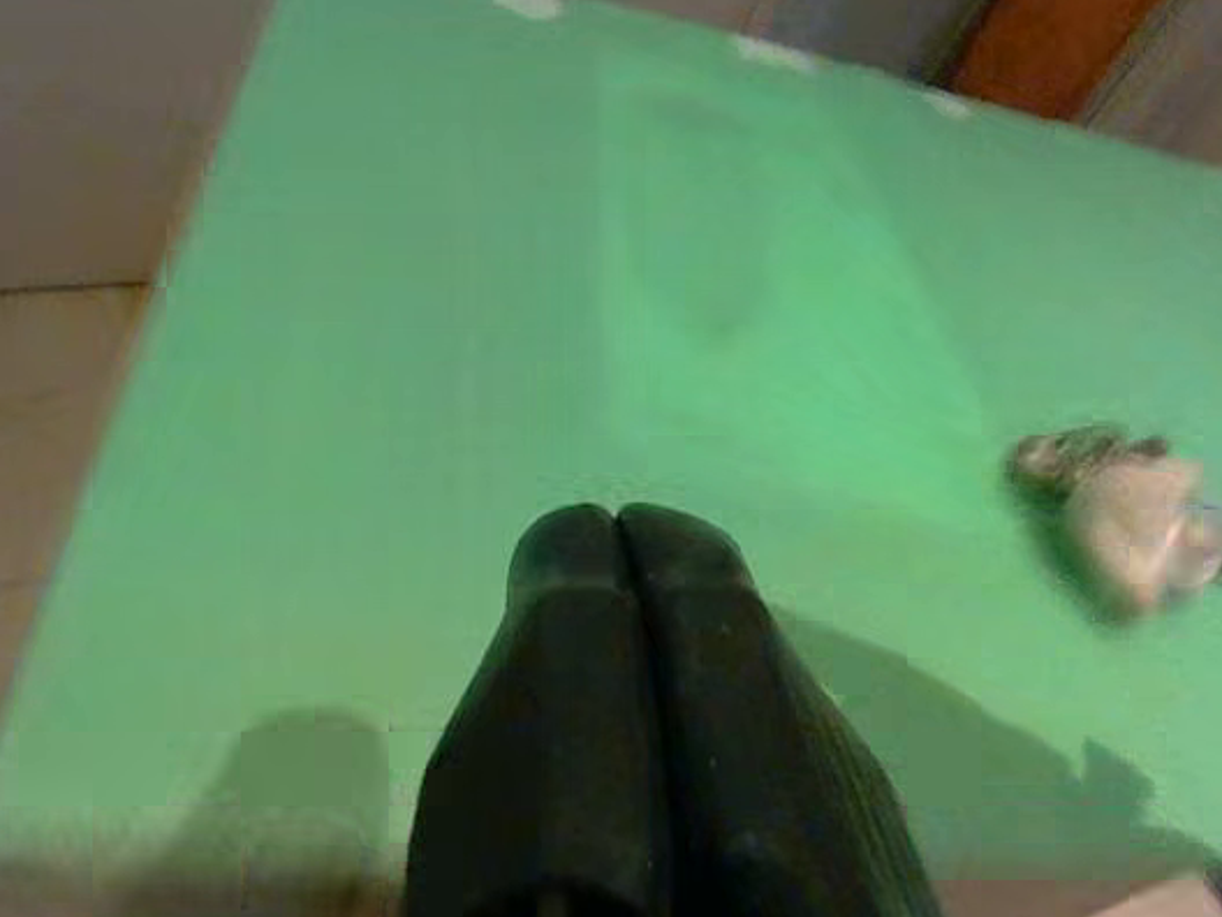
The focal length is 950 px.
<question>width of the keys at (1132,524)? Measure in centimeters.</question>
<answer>around 5.8 cm</answer>
